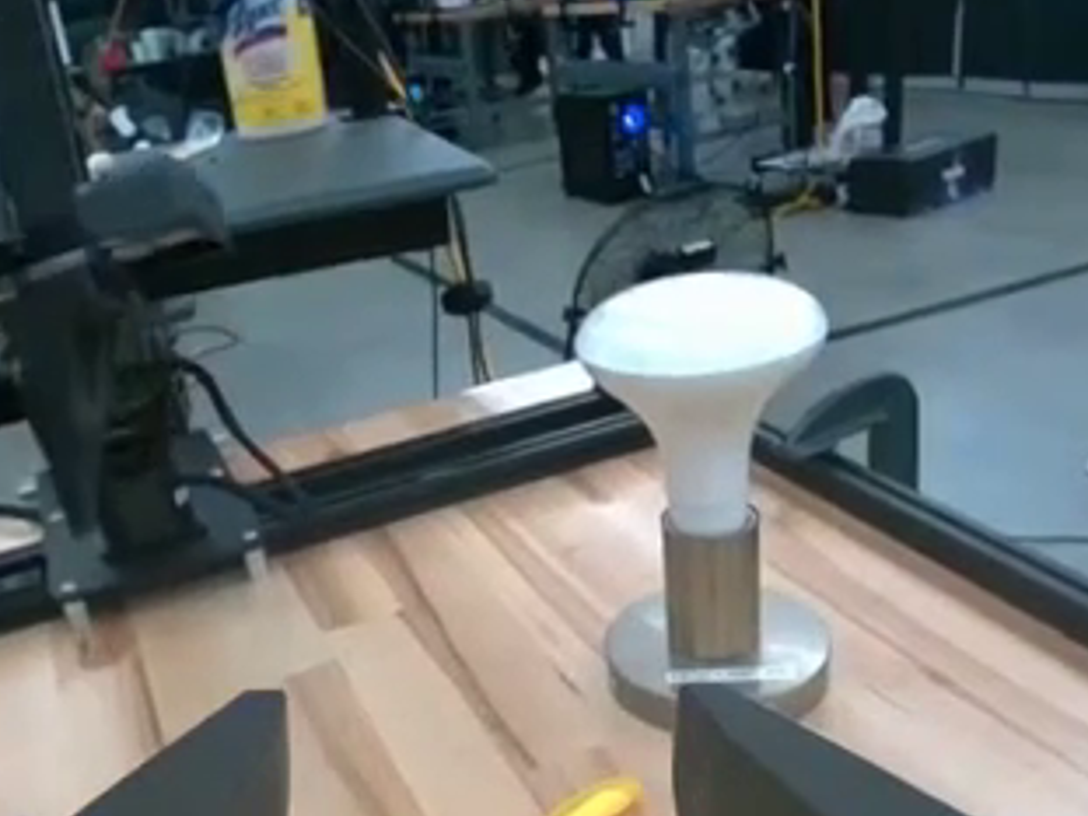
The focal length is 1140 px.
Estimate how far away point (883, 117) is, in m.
4.29
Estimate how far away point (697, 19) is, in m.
4.92
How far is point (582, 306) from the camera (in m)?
2.87
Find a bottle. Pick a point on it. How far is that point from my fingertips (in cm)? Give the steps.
Where the fingertips would meet: pixel (491, 734), depth ~ 10.9 cm
Bottle: pixel (271, 54), depth ~ 125.7 cm
Forward = object depth - fingertip depth = 125.7 - 10.9 = 114.8 cm
Right of the fingertips ~ -13.3 cm
Down from the fingertips ~ -55.9 cm
Total distance = sqrt(forward**2 + right**2 + down**2) = sqrt(114.8**2 + (-13.3)**2 + (-55.9)**2) = 128.4 cm
